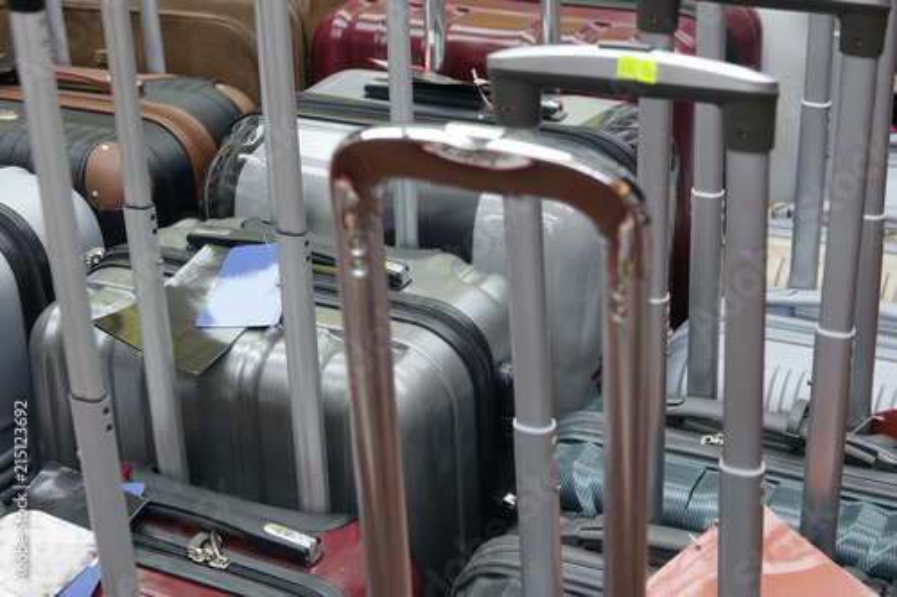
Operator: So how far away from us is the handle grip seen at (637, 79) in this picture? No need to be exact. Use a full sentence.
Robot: From the viewpoint of this photo, the handle grip seen at (637, 79) is 100 centimeters away.
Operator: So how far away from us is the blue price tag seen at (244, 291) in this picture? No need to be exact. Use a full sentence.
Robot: From the viewpoint of this photo, the blue price tag seen at (244, 291) is 166 centimeters away.
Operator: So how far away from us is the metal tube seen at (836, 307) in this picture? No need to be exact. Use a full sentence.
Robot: From the viewpoint of this photo, the metal tube seen at (836, 307) is 128 centimeters away.
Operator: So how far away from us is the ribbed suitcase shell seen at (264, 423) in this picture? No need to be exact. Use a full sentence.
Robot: From the viewpoint of this photo, the ribbed suitcase shell seen at (264, 423) is 158 centimeters away.
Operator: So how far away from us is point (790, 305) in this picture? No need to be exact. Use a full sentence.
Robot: From the viewpoint of this photo, point (790, 305) is 183 centimeters away.
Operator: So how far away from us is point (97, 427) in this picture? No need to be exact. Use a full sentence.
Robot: From the viewpoint of this photo, point (97, 427) is 116 centimeters away.
